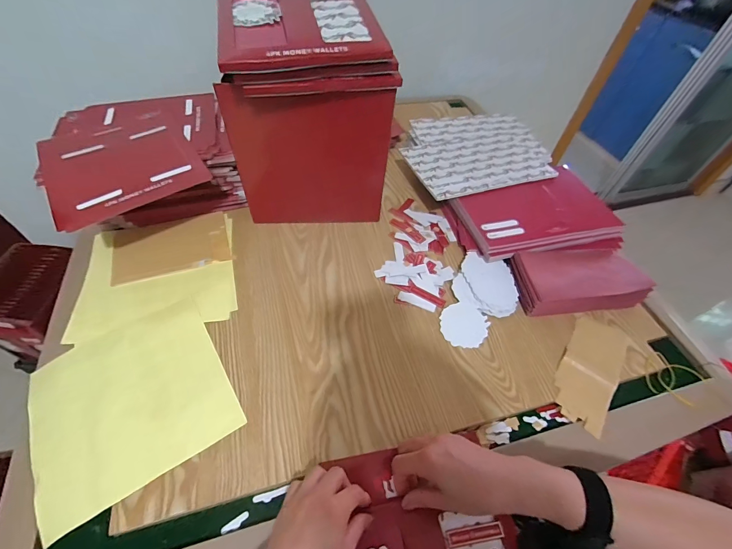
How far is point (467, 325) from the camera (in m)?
0.491
